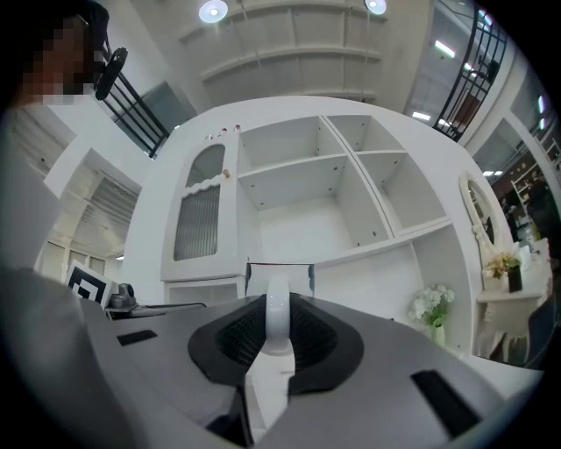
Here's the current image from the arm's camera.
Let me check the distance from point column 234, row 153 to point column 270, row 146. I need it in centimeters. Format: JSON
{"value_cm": 26.6}
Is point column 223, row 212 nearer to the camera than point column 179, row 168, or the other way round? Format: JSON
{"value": "point column 223, row 212"}
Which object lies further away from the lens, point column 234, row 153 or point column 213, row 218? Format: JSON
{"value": "point column 234, row 153"}
